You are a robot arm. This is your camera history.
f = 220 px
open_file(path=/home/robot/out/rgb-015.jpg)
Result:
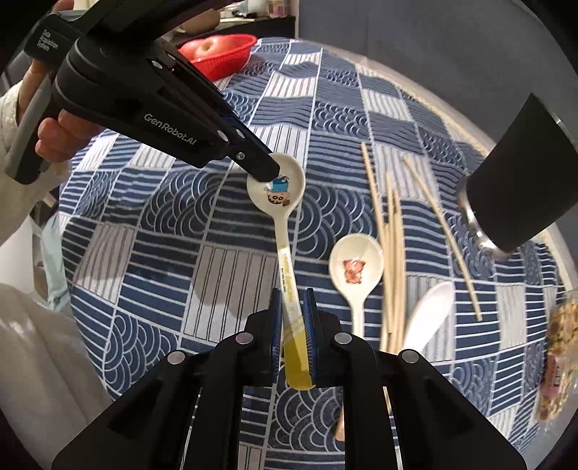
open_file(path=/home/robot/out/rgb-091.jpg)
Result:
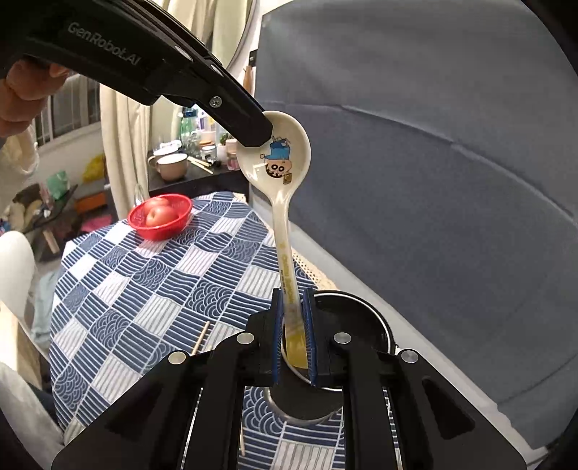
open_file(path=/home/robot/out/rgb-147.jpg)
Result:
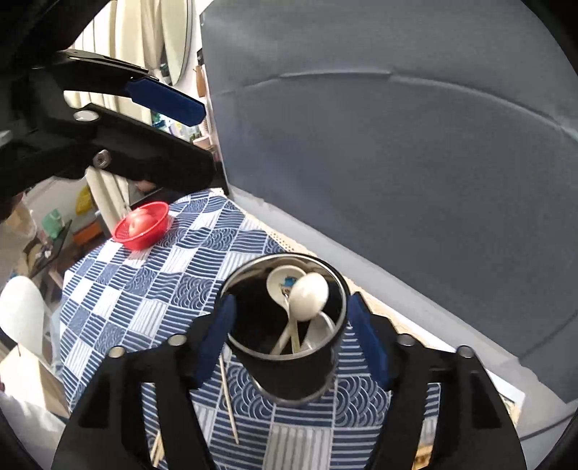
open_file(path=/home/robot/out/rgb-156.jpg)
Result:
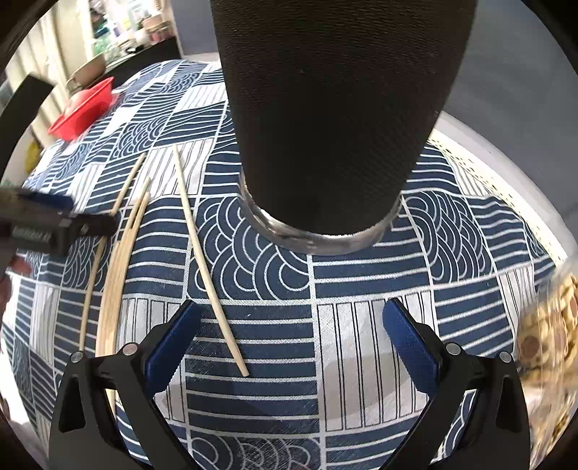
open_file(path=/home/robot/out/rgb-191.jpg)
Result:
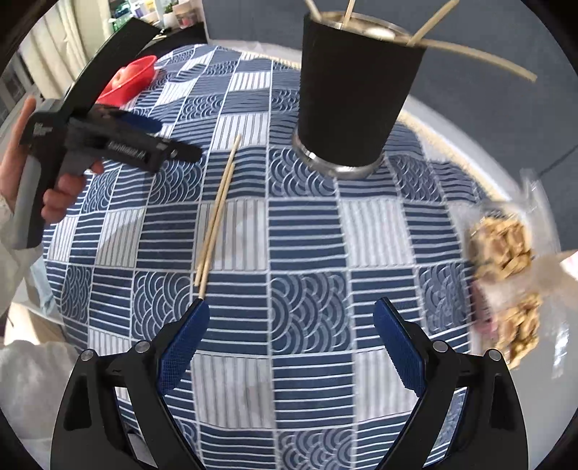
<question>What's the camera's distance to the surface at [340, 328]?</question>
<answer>17.8 cm</answer>
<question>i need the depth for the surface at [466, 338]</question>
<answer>16.6 cm</answer>
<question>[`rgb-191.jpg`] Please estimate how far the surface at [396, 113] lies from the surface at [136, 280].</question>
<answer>30.5 cm</answer>
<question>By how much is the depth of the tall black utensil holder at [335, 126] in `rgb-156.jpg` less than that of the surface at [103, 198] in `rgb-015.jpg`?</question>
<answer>12.9 cm</answer>
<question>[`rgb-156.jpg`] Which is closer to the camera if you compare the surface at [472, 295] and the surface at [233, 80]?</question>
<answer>the surface at [233, 80]</answer>
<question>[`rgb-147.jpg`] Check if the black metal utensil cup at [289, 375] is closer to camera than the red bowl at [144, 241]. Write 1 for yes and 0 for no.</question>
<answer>1</answer>
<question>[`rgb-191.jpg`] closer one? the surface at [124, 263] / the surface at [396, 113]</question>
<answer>the surface at [396, 113]</answer>
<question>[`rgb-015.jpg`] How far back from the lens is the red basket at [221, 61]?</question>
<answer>25.0 cm</answer>
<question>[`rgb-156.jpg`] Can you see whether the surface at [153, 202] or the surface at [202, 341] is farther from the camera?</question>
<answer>the surface at [153, 202]</answer>
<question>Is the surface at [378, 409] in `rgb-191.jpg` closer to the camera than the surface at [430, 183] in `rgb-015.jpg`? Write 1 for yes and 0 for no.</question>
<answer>1</answer>
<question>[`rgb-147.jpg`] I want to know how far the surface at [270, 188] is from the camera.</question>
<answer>53.4 cm</answer>
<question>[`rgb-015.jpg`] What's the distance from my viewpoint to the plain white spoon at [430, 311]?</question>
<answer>14.7 cm</answer>
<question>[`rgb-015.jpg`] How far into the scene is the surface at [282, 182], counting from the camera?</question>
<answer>15.4 cm</answer>
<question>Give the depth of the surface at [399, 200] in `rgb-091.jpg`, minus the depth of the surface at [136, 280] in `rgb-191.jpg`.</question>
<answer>11.8 cm</answer>
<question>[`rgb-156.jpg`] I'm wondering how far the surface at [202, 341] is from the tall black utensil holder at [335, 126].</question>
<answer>11.7 cm</answer>
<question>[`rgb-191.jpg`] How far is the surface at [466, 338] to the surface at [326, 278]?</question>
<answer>18.0 cm</answer>
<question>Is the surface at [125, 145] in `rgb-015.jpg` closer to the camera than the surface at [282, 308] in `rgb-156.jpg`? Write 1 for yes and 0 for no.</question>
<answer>0</answer>
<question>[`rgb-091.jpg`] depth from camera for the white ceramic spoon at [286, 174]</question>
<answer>11.4 cm</answer>
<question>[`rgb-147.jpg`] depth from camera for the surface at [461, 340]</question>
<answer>24.0 cm</answer>
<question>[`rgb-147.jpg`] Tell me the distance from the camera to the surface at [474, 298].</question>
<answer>22.6 cm</answer>
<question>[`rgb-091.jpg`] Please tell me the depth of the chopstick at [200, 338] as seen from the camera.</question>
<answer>30.3 cm</answer>
